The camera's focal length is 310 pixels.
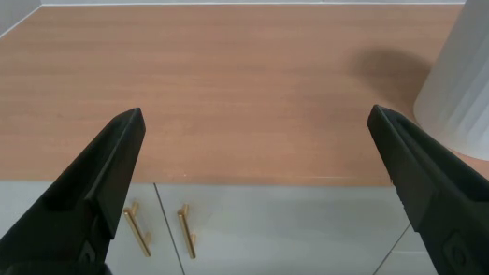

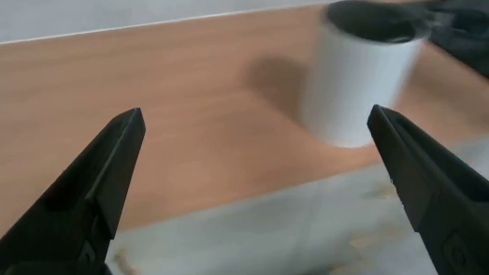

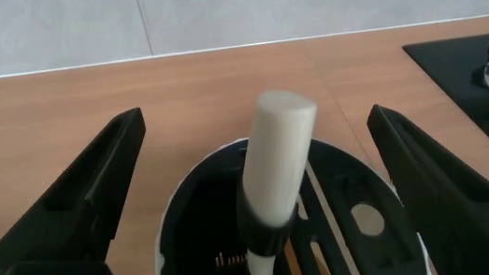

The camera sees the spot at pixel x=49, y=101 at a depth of 20.4 inches.
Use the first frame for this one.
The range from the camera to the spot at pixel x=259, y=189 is 16.7 inches.
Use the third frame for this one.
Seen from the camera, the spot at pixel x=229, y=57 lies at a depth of 24.5 inches.
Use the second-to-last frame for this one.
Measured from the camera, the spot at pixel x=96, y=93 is 24.2 inches away.
